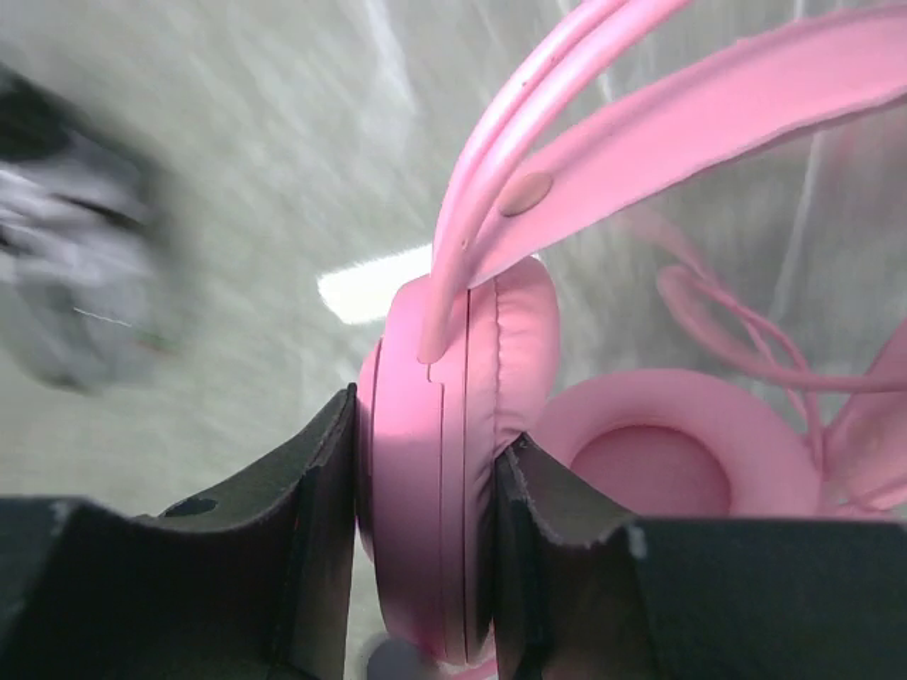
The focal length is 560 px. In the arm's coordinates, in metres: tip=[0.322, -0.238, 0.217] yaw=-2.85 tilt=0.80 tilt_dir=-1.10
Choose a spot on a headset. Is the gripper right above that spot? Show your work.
Headset: pixel (458, 374)
Going straight down, the gripper lands at: (429, 409)
Gap right in the image ≈ 0.014 m
Gap up in the image ≈ 0.015 m
Image right, in the arm's axes = (cos(yaw), sin(yaw)) = (cos(-2.85), sin(-2.85)) = (-0.958, -0.287)
Image up, in the arm's axes = (-sin(yaw), cos(yaw)) = (0.287, -0.958)
Move = gap right × image right + gap up × image up = 0.014 × (-0.958, -0.287) + 0.015 × (0.287, -0.958) = (-0.009, -0.018) m
New position = tip + move = (0.322, -0.238) + (-0.009, -0.018) = (0.313, -0.256) m
Distance to move = √((-0.009)² + (-0.018)²) = 0.02012 m
Lined up (within 0.02 m)? 0.02012 ≥ 0.02, so no
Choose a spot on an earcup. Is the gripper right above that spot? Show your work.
Earcup: pixel (669, 442)
Going straight down, the gripper lands at: (429, 409)
Gap right in the image ≈ 0.073 m
Gap up in the image ≈ -0.022 m
Image right, in the arm's axes = (cos(yaw), sin(yaw)) = (cos(-2.85), sin(-2.85)) = (-0.958, -0.287)
Image up, in the arm's axes = (-sin(yaw), cos(yaw)) = (0.287, -0.958)
Move = gap right × image right + gap up × image up = 0.073 × (-0.958, -0.287) + (-0.022) × (0.287, -0.958) = (-0.076, 0.000) m
New position = tip + move = (0.322, -0.238) + (-0.076, 0.000) = (0.246, -0.238) m
Distance to move = √((-0.076)² + 0.000²) = 0.076 m
Lined up (within 0.02 m)? 0.076 ≥ 0.02, so no
